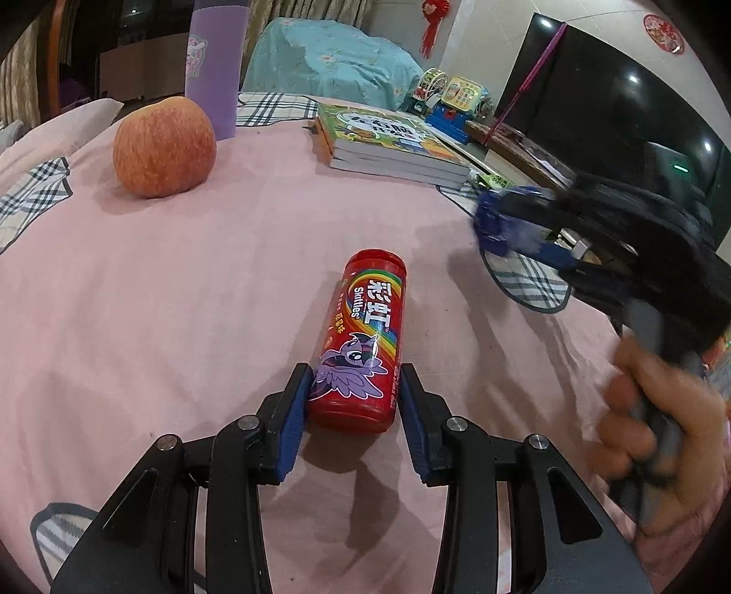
From where the camera is, is the point at x=481, y=140 the more distant one compared to the point at x=311, y=516?
Yes.
Please determine how far apart the point at x=251, y=130 and the point at x=352, y=446 are. (Unit: millimetres)
347
i need the depth for the point at x=448, y=152
(Unit: millimetres)
300
How much extra depth does the point at x=251, y=130 have over the point at x=352, y=446? (Unit: millimetres)
180
What depth would a depth sensor at the camera report for the point at x=440, y=392? (Unit: millimetres)
130
What's the straight distance from the point at x=311, y=516 over to the point at x=448, y=152? (Unit: millimetres)
367
Find the distance between the point at x=195, y=166 and the camera. (Unit: millimetres)
177
